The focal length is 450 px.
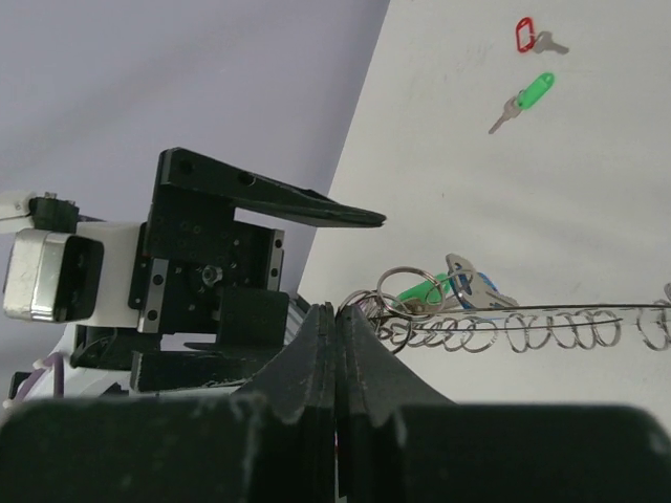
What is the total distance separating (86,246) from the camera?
224 mm

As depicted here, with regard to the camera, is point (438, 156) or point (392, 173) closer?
point (438, 156)

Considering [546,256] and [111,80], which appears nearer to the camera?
[546,256]

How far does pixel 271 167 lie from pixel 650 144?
618 millimetres

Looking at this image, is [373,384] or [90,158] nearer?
[373,384]

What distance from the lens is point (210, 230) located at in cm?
26.7

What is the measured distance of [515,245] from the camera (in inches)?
20.55

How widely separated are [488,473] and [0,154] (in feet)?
2.787

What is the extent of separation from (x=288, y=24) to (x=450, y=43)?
296 mm

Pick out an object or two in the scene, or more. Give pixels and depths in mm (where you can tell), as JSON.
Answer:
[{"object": "keyring", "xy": [567, 318]}, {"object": "red-tagged key", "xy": [528, 37], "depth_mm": 552}, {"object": "loose green-tagged key", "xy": [525, 96], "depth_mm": 538}]

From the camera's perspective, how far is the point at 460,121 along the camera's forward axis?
623 mm

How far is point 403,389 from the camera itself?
0.254 feet

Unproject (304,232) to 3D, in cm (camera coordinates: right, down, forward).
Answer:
(-6.2, -3.9, 91.7)

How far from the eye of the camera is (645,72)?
43.5 cm

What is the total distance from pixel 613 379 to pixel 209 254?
383mm

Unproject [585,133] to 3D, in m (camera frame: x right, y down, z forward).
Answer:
(0.265, -0.125, 0.474)

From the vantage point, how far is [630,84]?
0.444 metres

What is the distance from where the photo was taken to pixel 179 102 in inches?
29.90
